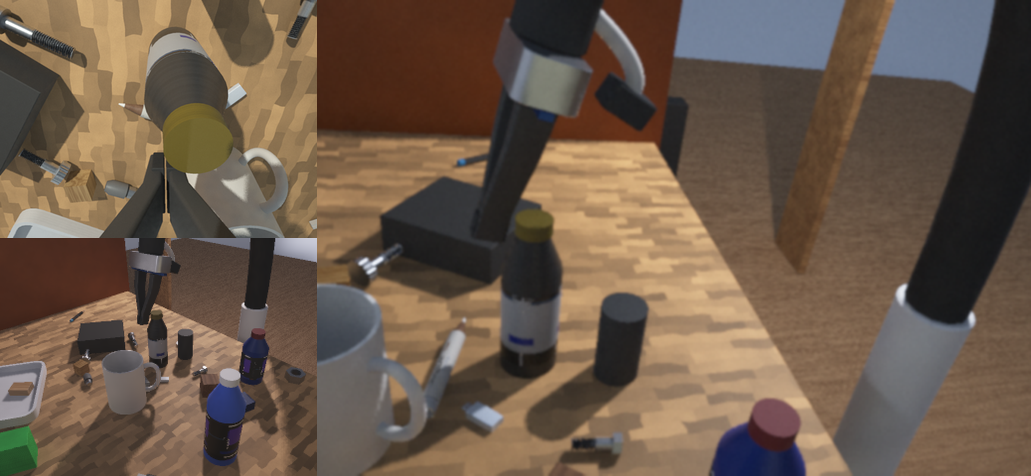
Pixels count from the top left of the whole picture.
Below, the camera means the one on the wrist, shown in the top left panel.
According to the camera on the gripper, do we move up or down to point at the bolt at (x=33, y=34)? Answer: Shift up.
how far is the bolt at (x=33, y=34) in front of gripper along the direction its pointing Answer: Still 0.089 m.
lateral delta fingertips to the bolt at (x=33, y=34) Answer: 0.115 m to the left, roughly.
